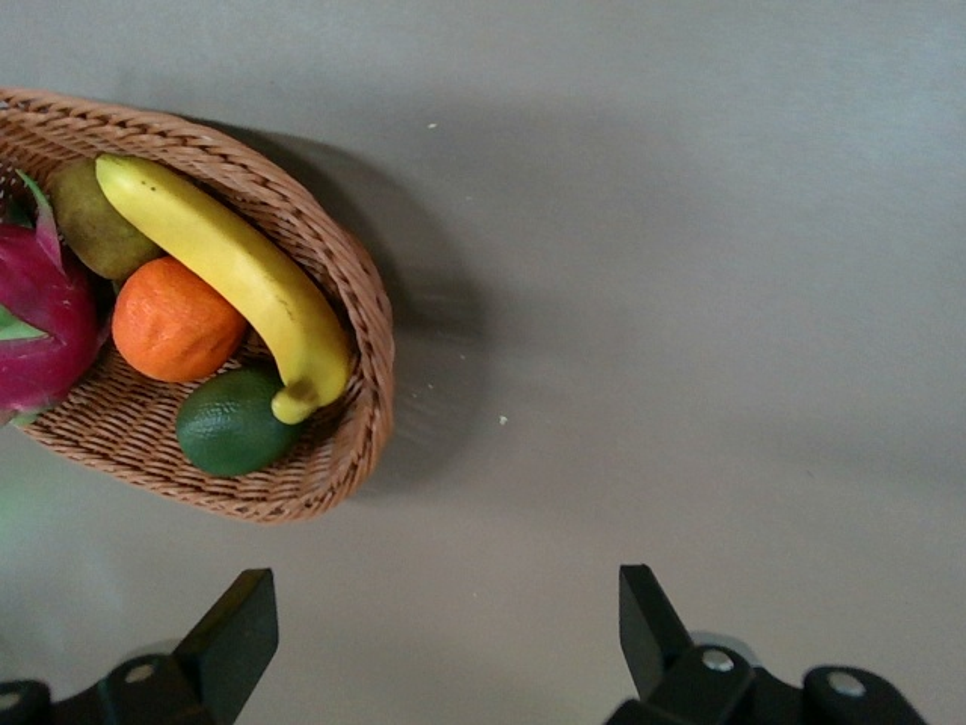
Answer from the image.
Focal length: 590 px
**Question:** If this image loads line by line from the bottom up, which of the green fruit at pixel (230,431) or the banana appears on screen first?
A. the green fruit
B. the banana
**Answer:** A

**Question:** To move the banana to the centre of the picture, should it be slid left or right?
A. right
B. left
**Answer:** A

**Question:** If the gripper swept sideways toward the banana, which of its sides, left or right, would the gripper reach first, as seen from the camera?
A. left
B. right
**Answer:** B

